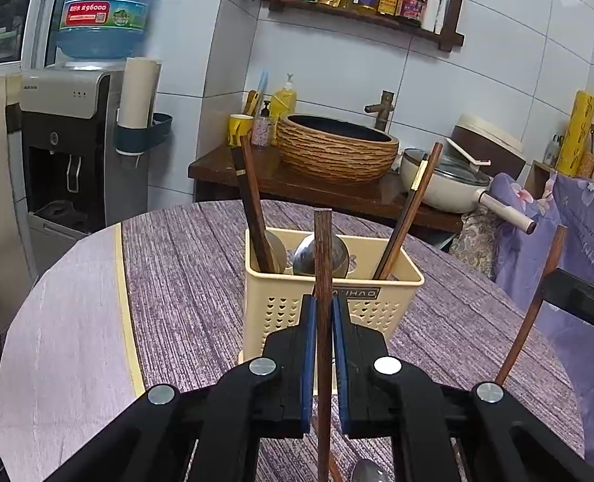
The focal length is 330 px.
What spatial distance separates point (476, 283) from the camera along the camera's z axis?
0.558 meters

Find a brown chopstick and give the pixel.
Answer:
(323, 250)

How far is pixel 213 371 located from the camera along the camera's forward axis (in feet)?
1.029

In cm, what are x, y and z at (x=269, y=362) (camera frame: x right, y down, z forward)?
(-0.7, 3.2, 8.2)

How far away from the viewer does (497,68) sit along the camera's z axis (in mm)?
1002

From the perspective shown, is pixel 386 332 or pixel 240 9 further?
pixel 240 9

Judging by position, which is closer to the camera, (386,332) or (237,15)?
(386,332)

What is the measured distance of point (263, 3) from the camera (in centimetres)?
100.5

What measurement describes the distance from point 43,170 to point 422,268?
99.0cm

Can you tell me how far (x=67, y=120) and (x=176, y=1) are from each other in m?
0.448

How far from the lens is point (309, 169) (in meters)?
0.894

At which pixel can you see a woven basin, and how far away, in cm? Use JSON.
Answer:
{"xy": [339, 148], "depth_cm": 82.8}

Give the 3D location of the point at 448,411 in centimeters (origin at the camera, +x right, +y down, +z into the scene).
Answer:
(3.5, 4.1, 6.5)

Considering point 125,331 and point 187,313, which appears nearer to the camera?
point 125,331

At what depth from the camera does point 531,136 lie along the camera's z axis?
1104mm

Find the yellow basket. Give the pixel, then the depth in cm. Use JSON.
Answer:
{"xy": [280, 303], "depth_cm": 23.9}

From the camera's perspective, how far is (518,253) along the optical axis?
0.762 metres

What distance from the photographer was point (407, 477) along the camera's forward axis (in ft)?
0.151

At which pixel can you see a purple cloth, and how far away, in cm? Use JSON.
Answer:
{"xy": [194, 287], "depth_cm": 42.2}

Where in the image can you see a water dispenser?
[71, 159]

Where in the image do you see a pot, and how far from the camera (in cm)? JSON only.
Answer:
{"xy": [452, 186], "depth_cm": 80.0}

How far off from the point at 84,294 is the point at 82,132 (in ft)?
1.565

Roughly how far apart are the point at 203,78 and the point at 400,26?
0.699 m
